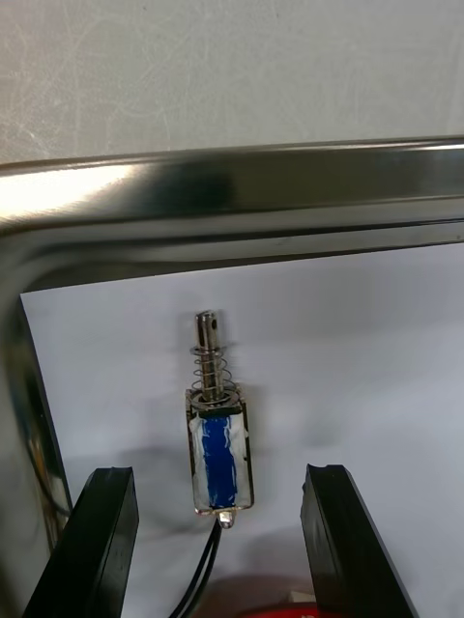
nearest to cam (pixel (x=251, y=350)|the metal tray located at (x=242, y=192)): the metal tray located at (x=242, y=192)
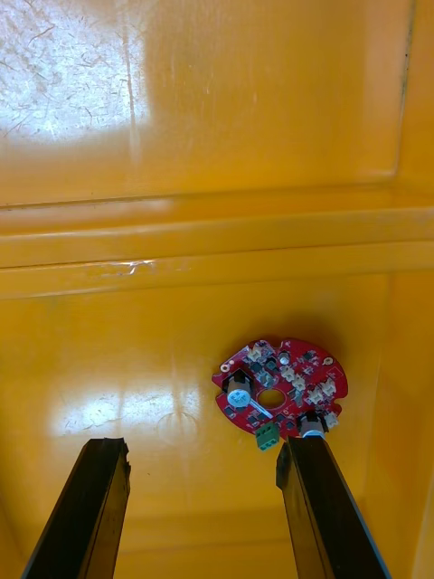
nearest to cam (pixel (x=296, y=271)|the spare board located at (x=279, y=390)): pixel (x=296, y=271)
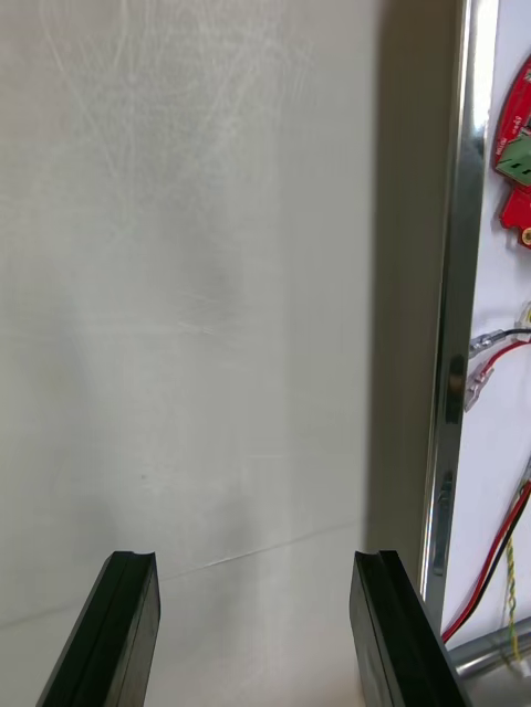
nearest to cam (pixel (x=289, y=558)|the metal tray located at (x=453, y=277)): the metal tray located at (x=453, y=277)
